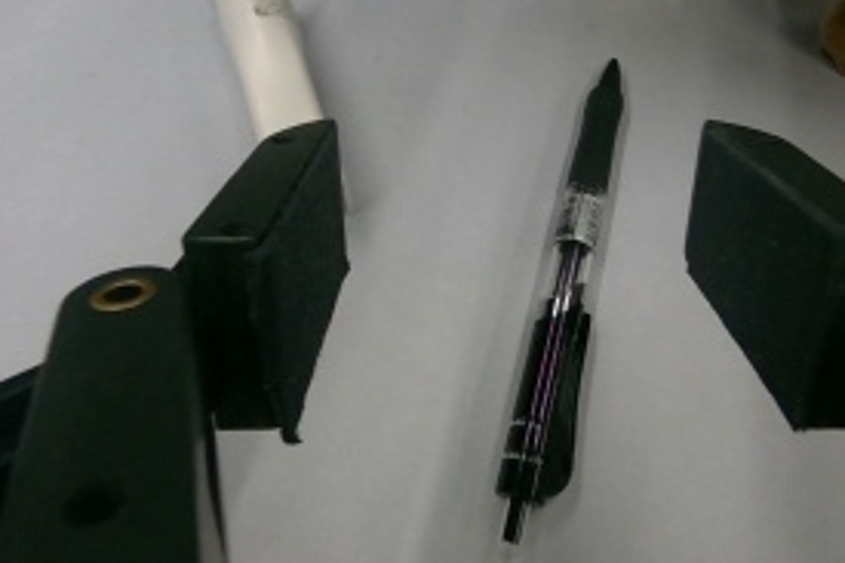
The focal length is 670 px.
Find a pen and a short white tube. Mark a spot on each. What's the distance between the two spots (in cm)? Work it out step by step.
Pen: at (563, 306), depth ≈ 17.3 cm
Short white tube: at (265, 63), depth ≈ 19.2 cm
Offset across the image ≈ 10.7 cm
Depth offset = 19.2 - 17.3 = 1.9 cm
Total distance = √(offset across the image² + depth offset²) = √(10.7² + 1.9²) = 10.9 cm
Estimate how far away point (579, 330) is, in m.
0.17
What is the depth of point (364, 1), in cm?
23.6
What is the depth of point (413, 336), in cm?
17.3
